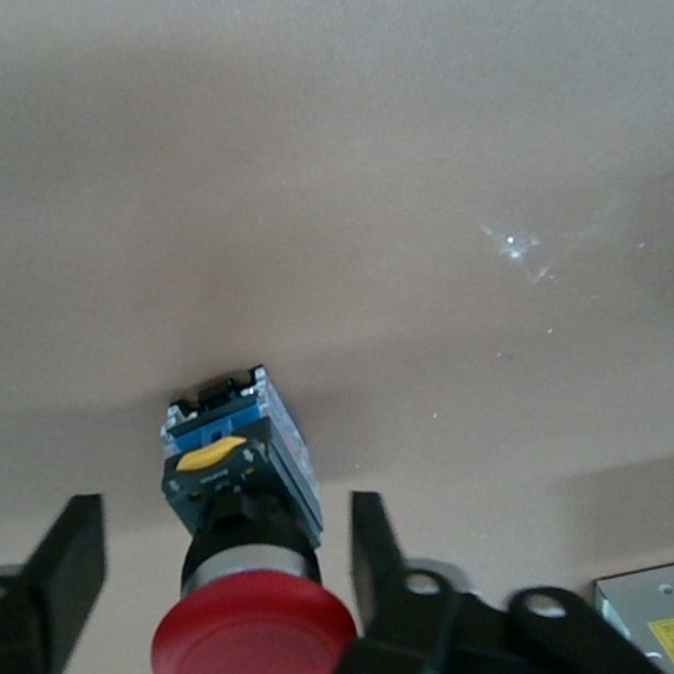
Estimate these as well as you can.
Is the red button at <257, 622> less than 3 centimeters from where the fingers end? No.
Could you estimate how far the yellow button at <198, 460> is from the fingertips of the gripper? My estimate: 2.9 centimeters.
